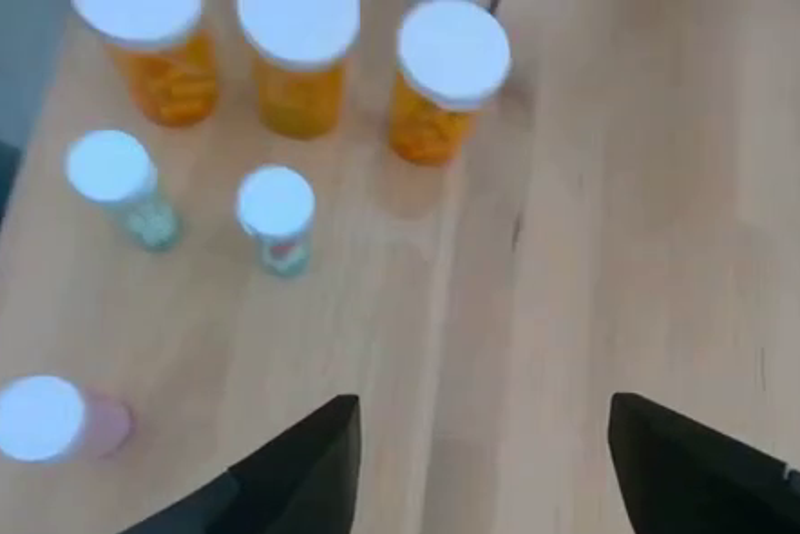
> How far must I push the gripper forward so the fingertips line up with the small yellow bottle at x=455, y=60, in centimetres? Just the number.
15.5
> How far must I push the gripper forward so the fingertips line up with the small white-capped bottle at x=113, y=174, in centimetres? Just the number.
10.9
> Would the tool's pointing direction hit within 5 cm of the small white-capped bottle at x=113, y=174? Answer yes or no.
no
